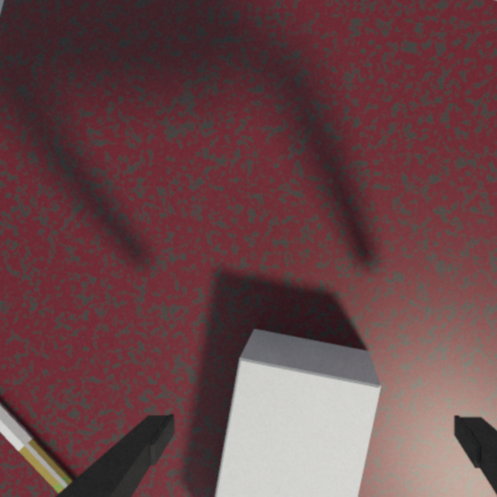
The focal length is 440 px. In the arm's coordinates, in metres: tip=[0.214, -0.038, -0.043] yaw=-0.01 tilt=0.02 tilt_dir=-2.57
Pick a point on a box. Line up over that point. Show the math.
Box: at (298, 420)
Spot straight below the gripper: (313, 395)
Error right in the picture ≈ -0.005 m
Error up in the picture ≈ -0.009 m
Picture right, in the arm's axes = (cos(yaw), sin(yaw)) = (cos(-0.01), sin(-0.01)) = (1.000, -0.010)
Picture up, in the arm's axes = (-sin(yaw), cos(yaw)) = (0.010, 1.000)
Move = error right × picture right + error up × picture up = -0.005 × (1.000, -0.010) + (-0.009) × (0.010, 1.000) = (-0.005, -0.009) m
Target = tip + move = (0.214, -0.038) + (-0.005, -0.009) = (0.209, -0.047) m
Length of the move = √((-0.005)² + (-0.009)²) = 0.010 m
Lined up before moving (within 0.02 m)? 0.010 < 0.02, so yes
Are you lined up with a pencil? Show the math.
Pencil: at (12, 428)
Spot straight below the gripper: (313, 395)
Error right in the picture ≈ -0.141 m
Error up in the picture ≈ -0.031 m
Picture right, in the arm's axes = (cos(yaw), sin(yaw)) = (cos(-0.01), sin(-0.01)) = (1.000, -0.010)
Picture up, in the arm's axes = (-sin(yaw), cos(yaw)) = (0.010, 1.000)
Move = error right × picture right + error up × picture up = -0.141 × (1.000, -0.010) + (-0.031) × (0.010, 1.000) = (-0.141, -0.030) m
Target = tip + move = (0.214, -0.038) + (-0.141, -0.030) = (0.073, -0.068) m
Length of the move = √((-0.141)² + (-0.030)²) = 0.144 m
Lined up (within 0.02 m)? 0.144 ≥ 0.02, so no
